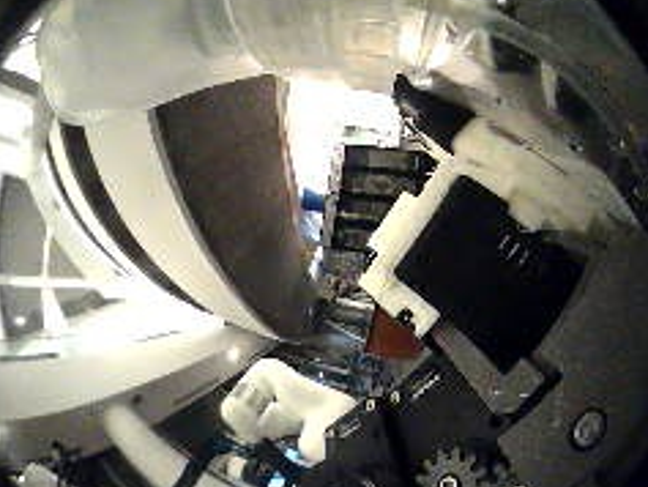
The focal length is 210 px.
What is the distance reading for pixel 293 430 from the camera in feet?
1.036

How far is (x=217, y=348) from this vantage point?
3581 mm

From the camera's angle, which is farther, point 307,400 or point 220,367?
point 220,367

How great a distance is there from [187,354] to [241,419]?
3.940 m

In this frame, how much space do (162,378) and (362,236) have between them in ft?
13.387

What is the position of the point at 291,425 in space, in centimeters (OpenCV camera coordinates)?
(-6.4, 35.6, 31.6)

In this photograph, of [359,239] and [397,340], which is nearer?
[397,340]

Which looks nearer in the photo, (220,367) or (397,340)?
(397,340)

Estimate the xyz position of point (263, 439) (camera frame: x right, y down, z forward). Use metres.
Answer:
(-0.118, 0.381, 0.293)

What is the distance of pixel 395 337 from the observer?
2598 millimetres

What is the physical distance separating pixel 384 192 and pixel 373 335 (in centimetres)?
218.8

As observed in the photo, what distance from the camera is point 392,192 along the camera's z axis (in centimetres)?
324.6

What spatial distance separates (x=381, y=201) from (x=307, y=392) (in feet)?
10.526

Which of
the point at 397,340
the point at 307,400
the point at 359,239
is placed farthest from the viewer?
the point at 359,239

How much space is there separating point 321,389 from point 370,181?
3.284m

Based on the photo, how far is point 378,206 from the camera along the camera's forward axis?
3279mm

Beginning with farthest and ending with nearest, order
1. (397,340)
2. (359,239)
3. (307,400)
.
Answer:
(359,239) → (397,340) → (307,400)

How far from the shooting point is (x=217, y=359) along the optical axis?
3524mm

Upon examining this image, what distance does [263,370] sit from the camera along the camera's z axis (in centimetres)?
39.6

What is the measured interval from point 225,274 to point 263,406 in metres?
1.715

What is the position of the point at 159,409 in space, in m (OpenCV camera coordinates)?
(-2.743, 2.708, 2.175)

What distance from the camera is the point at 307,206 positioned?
11.996 feet

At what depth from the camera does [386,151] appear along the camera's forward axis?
3104 mm
